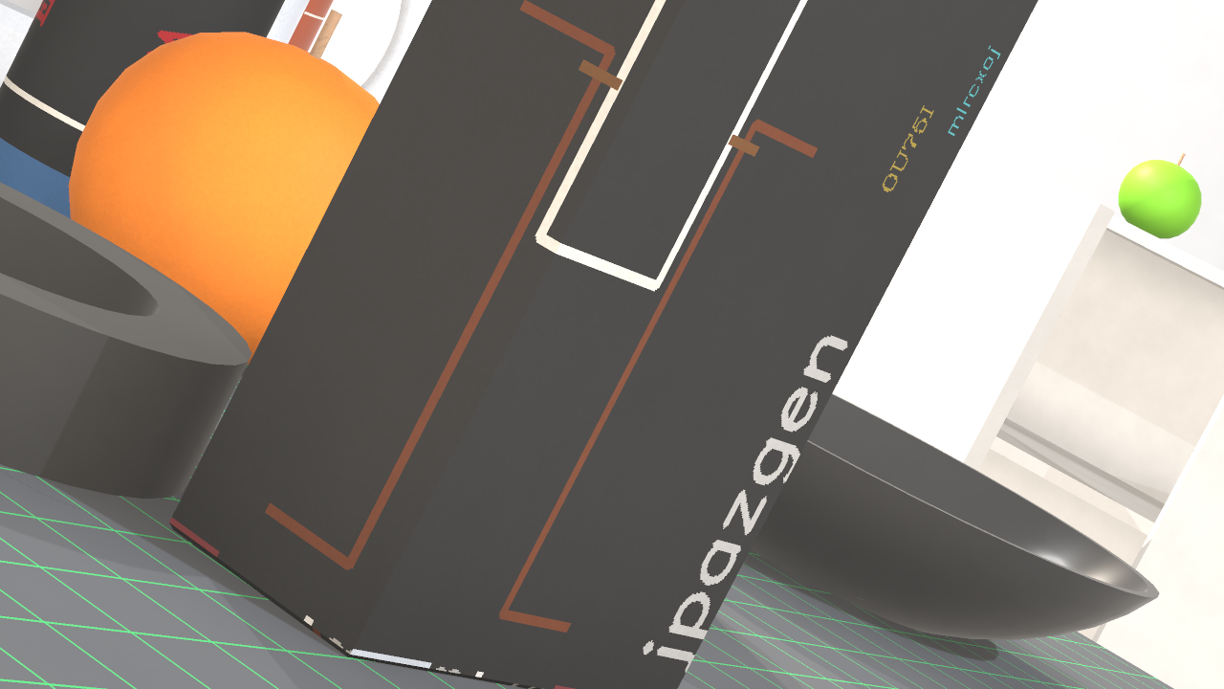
| the spot at pixel (366, 218) camera distance | 47.6 cm |
| depth reading for the spot at pixel (1026, 37) | 458.0 cm |
| sensor-to-spot at pixel (658, 102) distance | 45.8 cm |
| closer to camera (the spot at pixel (1145, 105) vs the spot at pixel (394, 178)) | The spot at pixel (394, 178) |
| the spot at pixel (66, 164) camera depth | 68.7 cm |
| spatial distance the spot at pixel (1026, 37) to the spot at pixel (66, 164) | 398.0 cm |
| the spot at pixel (488, 273) distance to camera | 46.2 cm |
